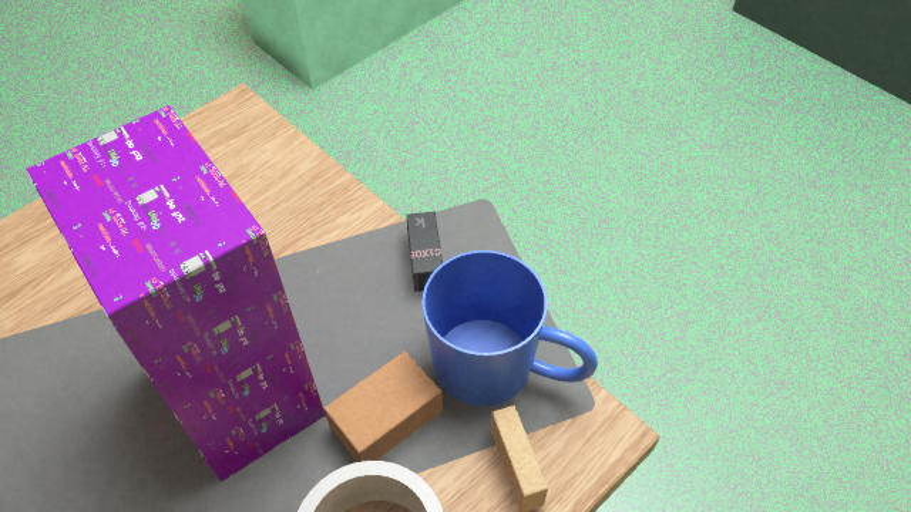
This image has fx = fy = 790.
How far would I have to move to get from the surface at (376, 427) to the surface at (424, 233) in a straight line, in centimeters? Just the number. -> 17.4
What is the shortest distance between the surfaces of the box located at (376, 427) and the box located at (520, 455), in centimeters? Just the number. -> 3.8
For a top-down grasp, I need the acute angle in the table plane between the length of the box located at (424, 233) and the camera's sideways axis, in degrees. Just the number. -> 83
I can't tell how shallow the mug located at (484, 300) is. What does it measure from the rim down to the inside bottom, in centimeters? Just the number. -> 8.3
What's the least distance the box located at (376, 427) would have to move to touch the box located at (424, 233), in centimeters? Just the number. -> 7.1
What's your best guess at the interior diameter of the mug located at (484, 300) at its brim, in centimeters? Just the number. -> 8.1
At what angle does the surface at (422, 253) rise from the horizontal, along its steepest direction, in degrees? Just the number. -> 0
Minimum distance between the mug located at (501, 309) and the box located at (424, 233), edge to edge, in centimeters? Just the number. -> 3.4
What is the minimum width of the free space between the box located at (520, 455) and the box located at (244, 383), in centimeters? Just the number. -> 12.1
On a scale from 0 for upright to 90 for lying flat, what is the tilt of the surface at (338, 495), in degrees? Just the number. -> 0
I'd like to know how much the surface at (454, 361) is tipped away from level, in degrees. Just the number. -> 87
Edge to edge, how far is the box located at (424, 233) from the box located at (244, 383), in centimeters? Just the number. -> 11.4
